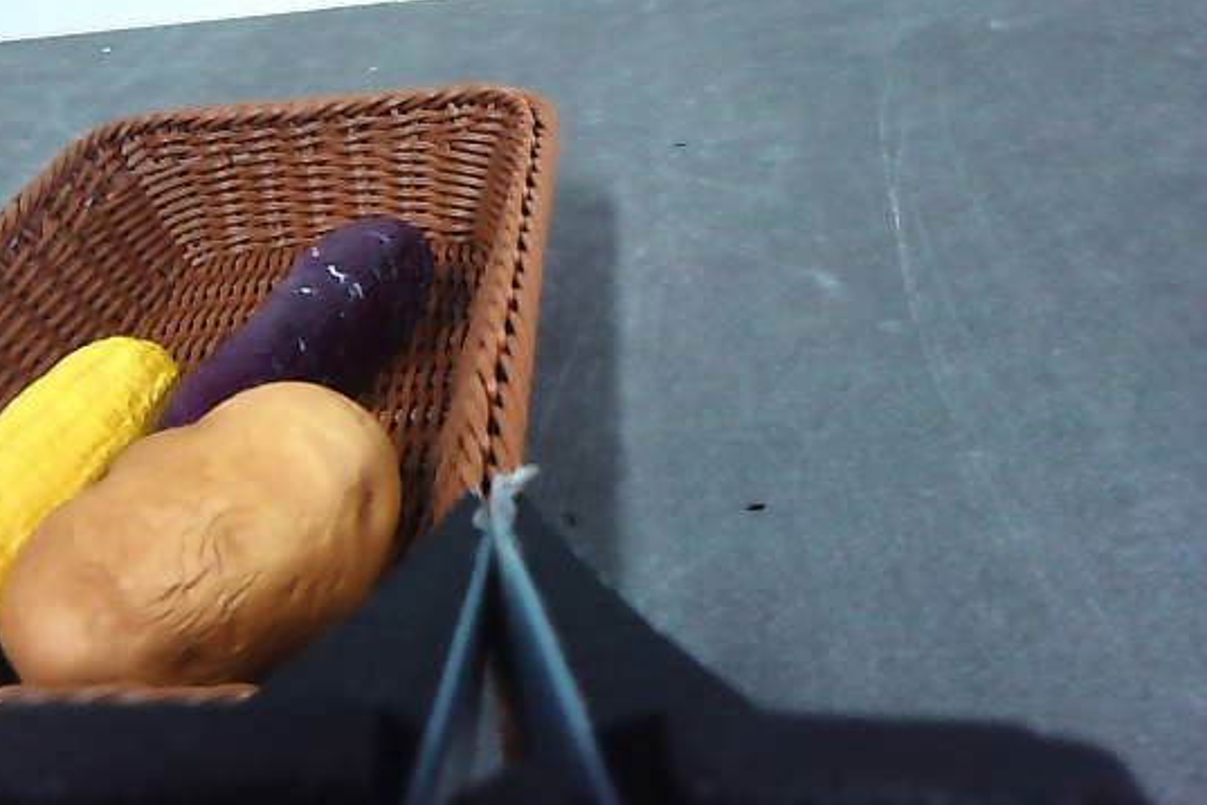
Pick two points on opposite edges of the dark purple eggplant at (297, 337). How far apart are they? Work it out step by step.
Real size: about 4.1 cm
Edges: (261, 304), (360, 396)
Size in the image = sqrt((360 - 261)^2 + (396 - 304)^2) = 135 px
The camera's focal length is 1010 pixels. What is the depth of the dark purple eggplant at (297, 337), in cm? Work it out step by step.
Depth = focal length * real size / size in the image = 1010 * 4.1 / 135 = 30.7 cm
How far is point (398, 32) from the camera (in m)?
0.67
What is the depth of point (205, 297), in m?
0.40
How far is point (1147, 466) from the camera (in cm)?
28.2
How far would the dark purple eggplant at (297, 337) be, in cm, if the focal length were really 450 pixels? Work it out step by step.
Depth = focal length * real size / size in the image = 450 * 4.1 / 135 = 13.7 cm
